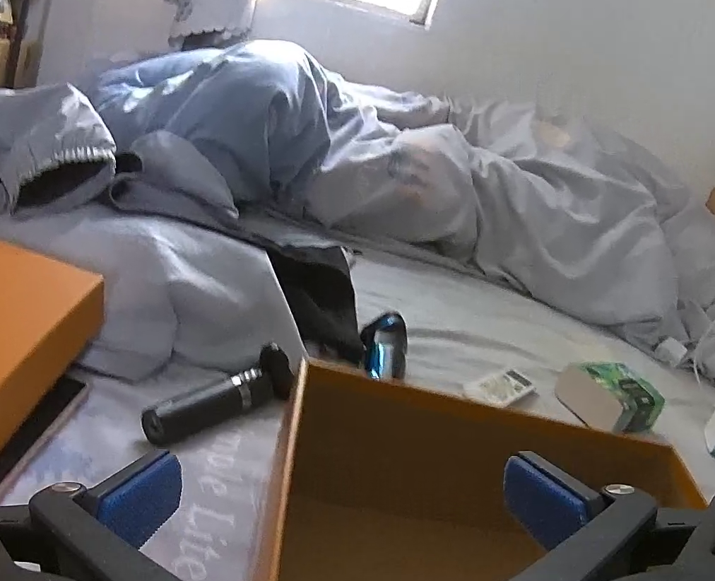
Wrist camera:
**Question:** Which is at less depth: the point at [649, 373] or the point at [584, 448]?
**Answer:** The closer one is the point at [584, 448].

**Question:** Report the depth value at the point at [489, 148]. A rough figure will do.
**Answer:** 111 cm.

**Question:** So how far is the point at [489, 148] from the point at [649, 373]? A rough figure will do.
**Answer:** roughly 60 cm

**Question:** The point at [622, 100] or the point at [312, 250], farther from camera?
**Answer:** The point at [622, 100] is deeper.

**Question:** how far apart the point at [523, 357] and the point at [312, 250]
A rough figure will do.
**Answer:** 31 cm

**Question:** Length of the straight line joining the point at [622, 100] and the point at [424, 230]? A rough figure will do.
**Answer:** My estimate is 86 cm.

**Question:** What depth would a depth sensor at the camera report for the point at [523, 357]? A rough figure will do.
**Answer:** That's 65 cm.

